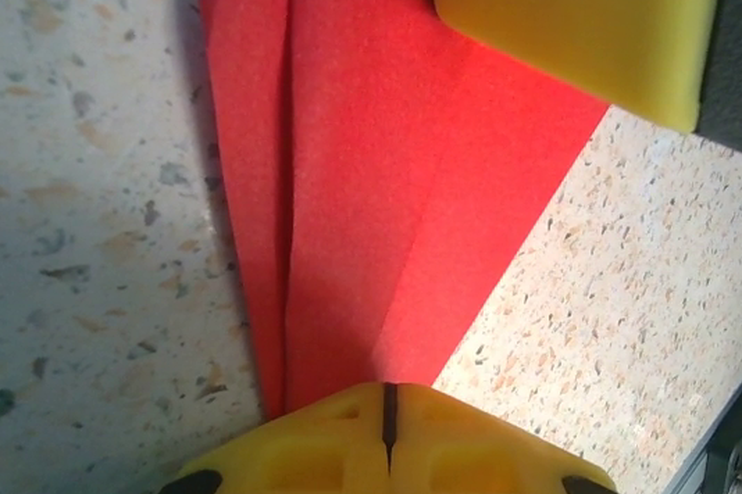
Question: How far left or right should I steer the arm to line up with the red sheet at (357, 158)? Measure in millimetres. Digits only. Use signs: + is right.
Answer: -5

